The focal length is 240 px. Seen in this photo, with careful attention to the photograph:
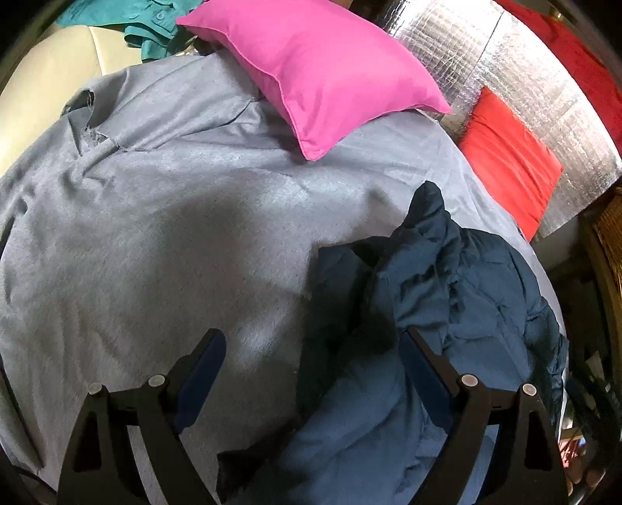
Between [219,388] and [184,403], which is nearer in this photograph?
[184,403]

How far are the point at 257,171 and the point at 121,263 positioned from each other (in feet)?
0.525

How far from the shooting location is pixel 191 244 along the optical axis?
0.181 meters

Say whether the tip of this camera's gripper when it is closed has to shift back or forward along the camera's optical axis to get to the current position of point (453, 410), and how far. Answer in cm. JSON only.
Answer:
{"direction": "back", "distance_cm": 7.1}

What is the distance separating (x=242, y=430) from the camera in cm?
13.1

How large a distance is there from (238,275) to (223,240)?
35mm

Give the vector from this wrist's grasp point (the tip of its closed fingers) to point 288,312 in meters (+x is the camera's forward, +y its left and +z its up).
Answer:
(0.053, 0.018, -0.001)

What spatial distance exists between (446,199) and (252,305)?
0.366 metres

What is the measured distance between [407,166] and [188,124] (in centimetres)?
33.4

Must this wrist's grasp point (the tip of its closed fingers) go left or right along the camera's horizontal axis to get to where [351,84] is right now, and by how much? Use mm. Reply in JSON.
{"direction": "right", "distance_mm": 45}

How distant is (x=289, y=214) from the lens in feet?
0.751

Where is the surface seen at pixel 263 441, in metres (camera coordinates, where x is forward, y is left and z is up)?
(0.129, 0.032, -0.119)

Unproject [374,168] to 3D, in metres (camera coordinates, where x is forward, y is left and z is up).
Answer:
(0.325, -0.094, 0.146)

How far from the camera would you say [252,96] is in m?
0.279

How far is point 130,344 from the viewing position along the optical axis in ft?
0.429

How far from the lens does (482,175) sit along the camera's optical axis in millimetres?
499

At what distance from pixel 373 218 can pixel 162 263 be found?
0.741 feet

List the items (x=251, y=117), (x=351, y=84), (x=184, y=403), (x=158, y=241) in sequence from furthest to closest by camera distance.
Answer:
(x=251, y=117), (x=351, y=84), (x=158, y=241), (x=184, y=403)

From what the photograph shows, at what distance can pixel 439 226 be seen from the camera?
157 millimetres

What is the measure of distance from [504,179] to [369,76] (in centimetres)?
56.1

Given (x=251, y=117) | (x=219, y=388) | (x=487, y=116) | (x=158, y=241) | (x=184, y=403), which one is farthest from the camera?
(x=487, y=116)

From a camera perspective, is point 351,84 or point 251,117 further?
point 251,117

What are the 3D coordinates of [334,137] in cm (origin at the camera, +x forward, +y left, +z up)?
(23.5, -2.6, 14.1)

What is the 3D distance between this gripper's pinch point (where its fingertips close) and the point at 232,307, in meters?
0.071

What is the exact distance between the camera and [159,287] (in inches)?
6.20

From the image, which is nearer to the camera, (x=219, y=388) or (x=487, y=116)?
(x=219, y=388)

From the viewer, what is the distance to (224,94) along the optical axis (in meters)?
0.266
